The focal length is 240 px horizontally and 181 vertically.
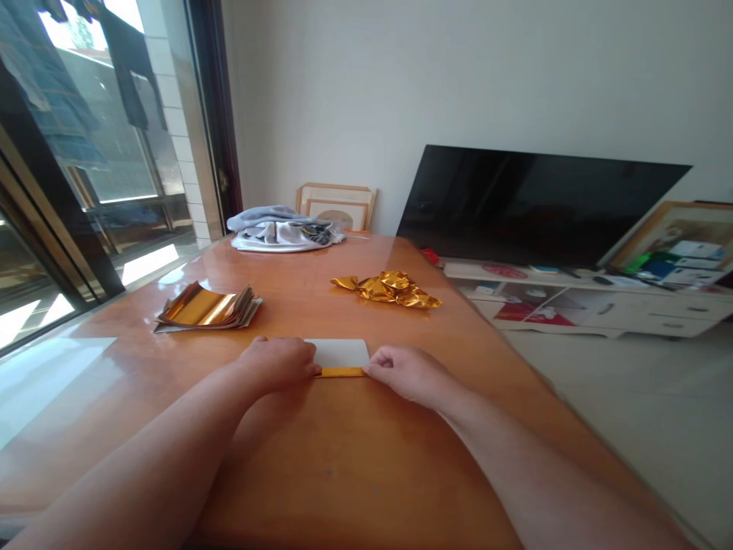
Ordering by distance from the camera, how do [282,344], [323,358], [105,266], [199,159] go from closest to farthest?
[282,344]
[323,358]
[105,266]
[199,159]

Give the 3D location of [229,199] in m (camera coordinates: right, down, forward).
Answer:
(-0.746, -0.544, 1.236)

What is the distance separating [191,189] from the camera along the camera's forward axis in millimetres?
1233

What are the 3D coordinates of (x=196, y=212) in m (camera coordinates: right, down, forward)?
(-0.993, -0.485, 1.291)

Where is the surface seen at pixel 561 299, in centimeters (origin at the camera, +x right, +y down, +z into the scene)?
(127.6, 22.5, 189.4)

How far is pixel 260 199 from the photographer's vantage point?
4.864 ft

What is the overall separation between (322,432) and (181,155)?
1.59 metres

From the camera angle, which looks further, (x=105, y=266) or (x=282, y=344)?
(x=105, y=266)

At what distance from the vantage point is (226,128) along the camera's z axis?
108.6 cm

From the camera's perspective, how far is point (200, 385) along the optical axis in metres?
0.20

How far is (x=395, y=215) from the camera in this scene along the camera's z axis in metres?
1.49

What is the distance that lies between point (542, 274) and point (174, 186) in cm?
365.3

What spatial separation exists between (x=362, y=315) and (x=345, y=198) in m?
1.30

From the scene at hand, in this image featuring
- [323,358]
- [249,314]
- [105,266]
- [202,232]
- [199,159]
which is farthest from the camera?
[202,232]

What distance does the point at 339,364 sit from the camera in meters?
0.36

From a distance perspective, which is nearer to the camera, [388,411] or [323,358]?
[388,411]

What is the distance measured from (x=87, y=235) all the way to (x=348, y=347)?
0.76 m

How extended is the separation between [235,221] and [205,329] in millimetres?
718

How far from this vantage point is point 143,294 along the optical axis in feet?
1.54

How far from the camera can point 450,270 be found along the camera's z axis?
60.37 inches

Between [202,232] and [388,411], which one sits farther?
[202,232]

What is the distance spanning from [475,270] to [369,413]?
4.741ft

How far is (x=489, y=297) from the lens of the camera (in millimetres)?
1673
